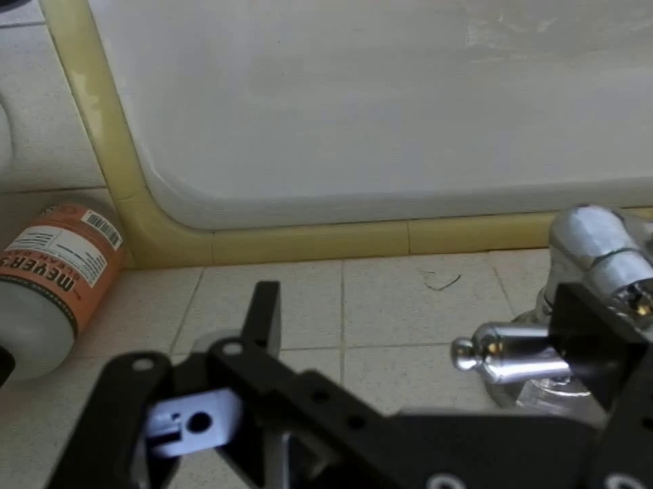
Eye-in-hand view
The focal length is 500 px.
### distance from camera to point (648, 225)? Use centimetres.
21.0

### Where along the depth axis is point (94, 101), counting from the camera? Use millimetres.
324

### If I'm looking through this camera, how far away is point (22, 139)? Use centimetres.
33.4

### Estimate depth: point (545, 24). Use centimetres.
38.4

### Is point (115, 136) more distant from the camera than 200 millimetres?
yes

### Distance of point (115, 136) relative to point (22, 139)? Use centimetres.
6.1

